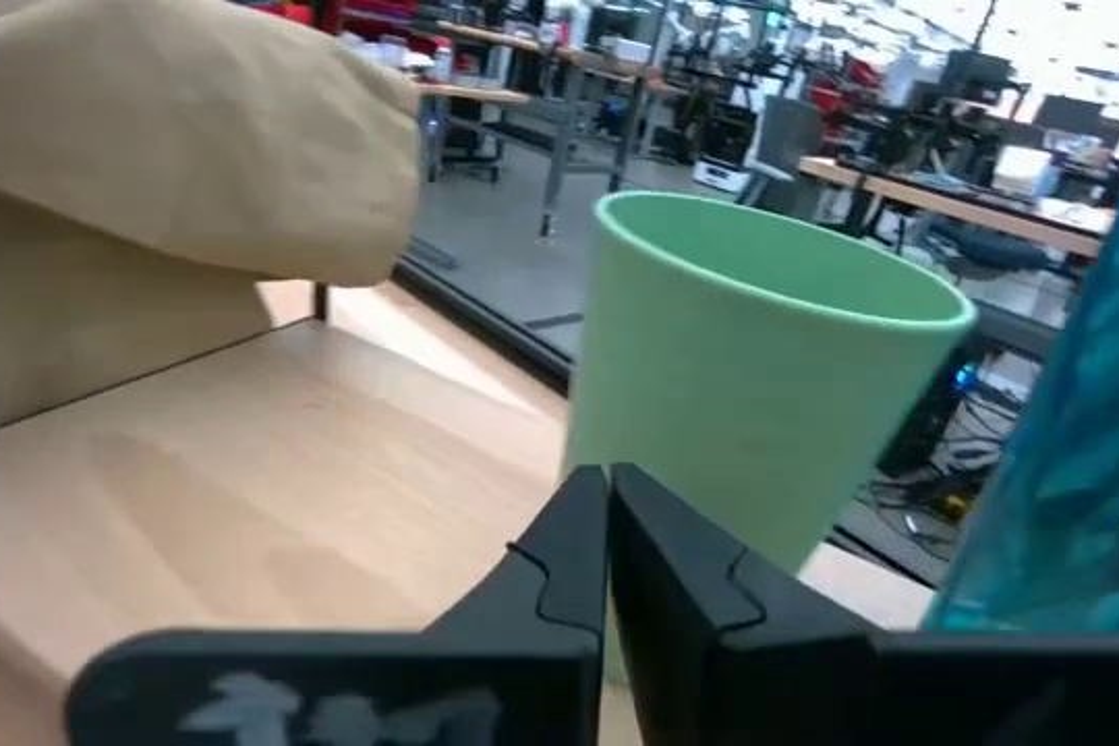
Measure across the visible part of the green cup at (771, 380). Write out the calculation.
Physical size ~ 7.4 cm
Opposite edges: (589, 296), (890, 436)
Apparent size = sqrt((890 - 589)**2 + (436 - 296)**2) = 332 px
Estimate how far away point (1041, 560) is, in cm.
16.5
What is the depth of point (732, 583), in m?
0.065
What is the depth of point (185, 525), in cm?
20.7
